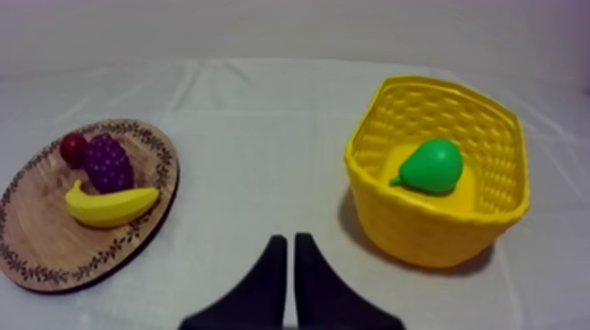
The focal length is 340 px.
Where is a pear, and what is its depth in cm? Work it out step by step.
Position in the image: (433, 165)
Edge pixels: (422, 191), (444, 139)
Apparent size = √((444 − 422)² + (191 − 139)²) = 56 px
True size ≈ 6.8 cm
Distance = focal length × true size ÷ apparent size = 340 × 6.8 ÷ 56 = 41.3 cm
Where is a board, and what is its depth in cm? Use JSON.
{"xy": [53, 247], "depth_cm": 32.3}
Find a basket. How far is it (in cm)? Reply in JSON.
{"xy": [422, 230], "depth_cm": 27.9}
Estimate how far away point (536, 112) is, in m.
0.547
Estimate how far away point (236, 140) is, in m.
0.467
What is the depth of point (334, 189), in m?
0.405
